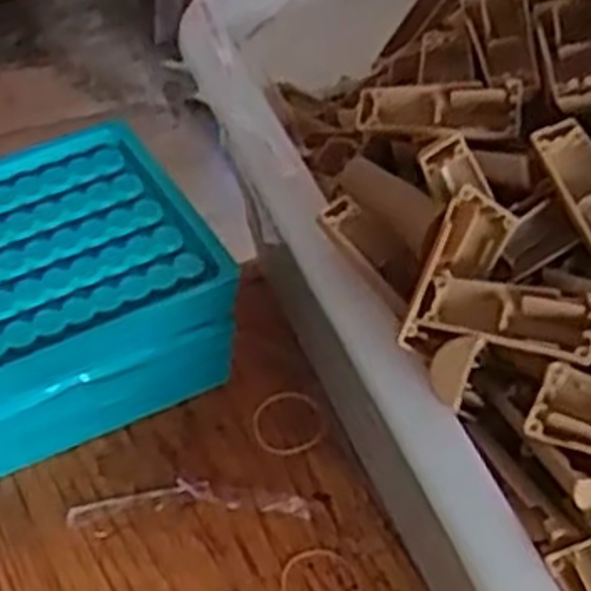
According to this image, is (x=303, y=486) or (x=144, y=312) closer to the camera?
(x=144, y=312)

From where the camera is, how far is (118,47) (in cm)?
132.1

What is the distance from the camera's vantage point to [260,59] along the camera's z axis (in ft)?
1.415

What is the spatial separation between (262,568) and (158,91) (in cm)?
96.3

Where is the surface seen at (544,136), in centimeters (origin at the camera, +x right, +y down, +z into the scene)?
(7.0, -4.5, 32.6)

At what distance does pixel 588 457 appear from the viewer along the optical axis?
293 millimetres

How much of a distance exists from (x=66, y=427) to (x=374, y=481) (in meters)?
0.124

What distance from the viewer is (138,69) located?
4.314ft

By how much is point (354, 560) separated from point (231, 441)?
0.224 ft

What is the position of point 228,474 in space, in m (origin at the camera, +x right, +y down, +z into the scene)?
(-0.026, 0.070, 0.434)

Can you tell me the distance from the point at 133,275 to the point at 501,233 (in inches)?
5.48

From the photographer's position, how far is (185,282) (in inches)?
15.84

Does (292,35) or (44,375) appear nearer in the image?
(44,375)

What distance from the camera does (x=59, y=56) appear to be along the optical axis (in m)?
1.324

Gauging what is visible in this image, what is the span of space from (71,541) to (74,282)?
10.0 centimetres

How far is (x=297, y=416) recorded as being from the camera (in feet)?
1.499

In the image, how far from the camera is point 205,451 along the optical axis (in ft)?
1.445

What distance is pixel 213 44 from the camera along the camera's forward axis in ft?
1.337

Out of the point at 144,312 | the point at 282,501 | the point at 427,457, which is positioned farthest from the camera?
the point at 282,501

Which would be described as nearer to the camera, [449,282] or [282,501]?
[449,282]

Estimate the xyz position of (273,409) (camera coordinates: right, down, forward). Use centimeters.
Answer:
(-0.9, 4.7, 45.8)

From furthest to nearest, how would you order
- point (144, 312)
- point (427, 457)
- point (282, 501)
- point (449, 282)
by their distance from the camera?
point (282, 501), point (144, 312), point (427, 457), point (449, 282)

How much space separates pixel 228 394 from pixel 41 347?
0.345 feet
